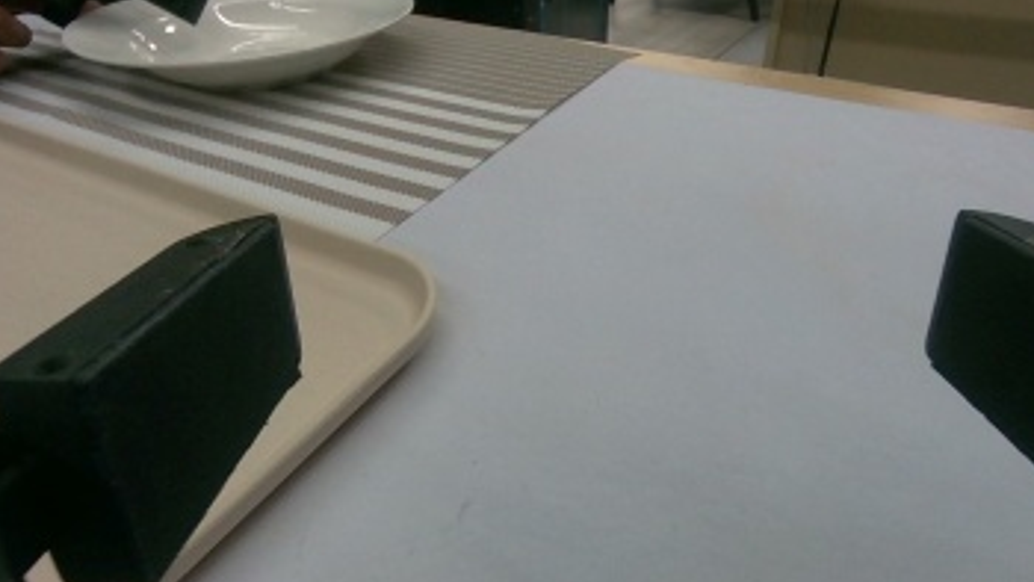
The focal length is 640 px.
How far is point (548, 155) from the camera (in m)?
0.329
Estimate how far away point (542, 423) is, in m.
0.183
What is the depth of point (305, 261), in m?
0.242
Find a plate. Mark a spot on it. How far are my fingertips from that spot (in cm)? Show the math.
Where the fingertips would meet: at (616, 285), depth ≈ 11.2 cm
Plate: at (252, 28), depth ≈ 48.3 cm
Forward = object depth - fingertip depth = 48.3 - 11.2 = 37.1 cm
Right of the fingertips ≈ -24.6 cm
Down from the fingertips ≈ -17.3 cm
Total distance = sqrt(forward^2 + right^2 + down^2) = sqrt(37.1^2 + (-24.6)^2 + (-17.3)^2) = 47.8 cm
